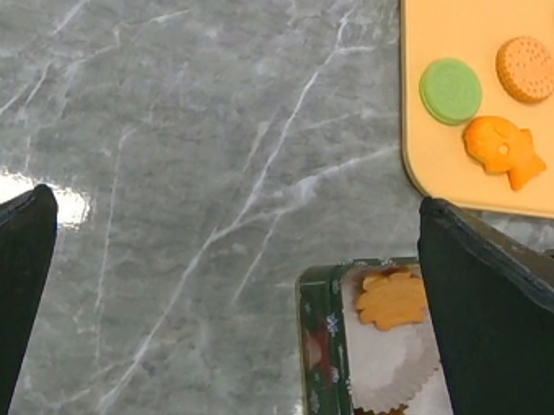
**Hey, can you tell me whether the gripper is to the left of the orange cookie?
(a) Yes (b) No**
(a) Yes

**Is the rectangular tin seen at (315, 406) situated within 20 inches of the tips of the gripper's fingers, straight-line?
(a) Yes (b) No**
(a) Yes

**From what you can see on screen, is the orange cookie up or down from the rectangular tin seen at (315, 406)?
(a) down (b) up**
(b) up

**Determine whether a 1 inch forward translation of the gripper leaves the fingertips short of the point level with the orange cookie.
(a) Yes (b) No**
(a) Yes

